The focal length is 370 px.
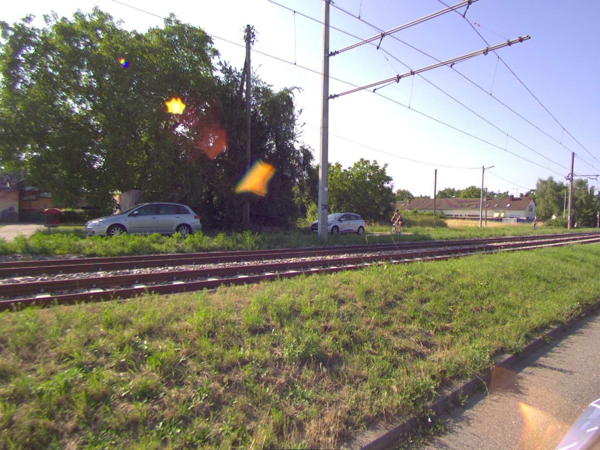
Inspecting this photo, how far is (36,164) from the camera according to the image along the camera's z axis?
1948 cm

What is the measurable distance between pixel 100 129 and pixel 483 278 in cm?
2151

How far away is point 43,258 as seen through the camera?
8558 mm

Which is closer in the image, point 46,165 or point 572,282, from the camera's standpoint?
point 572,282

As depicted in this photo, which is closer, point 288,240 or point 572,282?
point 572,282

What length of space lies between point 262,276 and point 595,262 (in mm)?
10001

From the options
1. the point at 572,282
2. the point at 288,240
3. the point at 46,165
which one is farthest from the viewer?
the point at 46,165

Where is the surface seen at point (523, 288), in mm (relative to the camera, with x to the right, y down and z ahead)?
(4049, 1100, 6731)

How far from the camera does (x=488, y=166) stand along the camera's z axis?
4626cm

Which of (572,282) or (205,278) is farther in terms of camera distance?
(572,282)

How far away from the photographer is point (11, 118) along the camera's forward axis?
18.7 metres

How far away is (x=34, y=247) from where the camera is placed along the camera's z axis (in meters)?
8.75

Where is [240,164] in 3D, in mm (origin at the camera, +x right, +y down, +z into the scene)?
(-3374, -3341, 21211)

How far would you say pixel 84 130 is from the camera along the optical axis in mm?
21579

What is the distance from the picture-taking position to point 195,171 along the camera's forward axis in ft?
68.2

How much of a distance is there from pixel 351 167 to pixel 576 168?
102 ft

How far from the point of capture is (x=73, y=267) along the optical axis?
7049mm

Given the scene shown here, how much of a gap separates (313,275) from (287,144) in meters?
17.0

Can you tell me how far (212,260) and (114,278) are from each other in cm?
303

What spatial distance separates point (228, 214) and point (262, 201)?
2204mm

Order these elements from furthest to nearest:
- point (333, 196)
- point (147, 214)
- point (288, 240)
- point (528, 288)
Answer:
point (333, 196)
point (147, 214)
point (288, 240)
point (528, 288)

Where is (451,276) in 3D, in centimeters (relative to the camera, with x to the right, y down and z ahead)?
(259, 85, 637)

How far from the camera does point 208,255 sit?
10446 mm
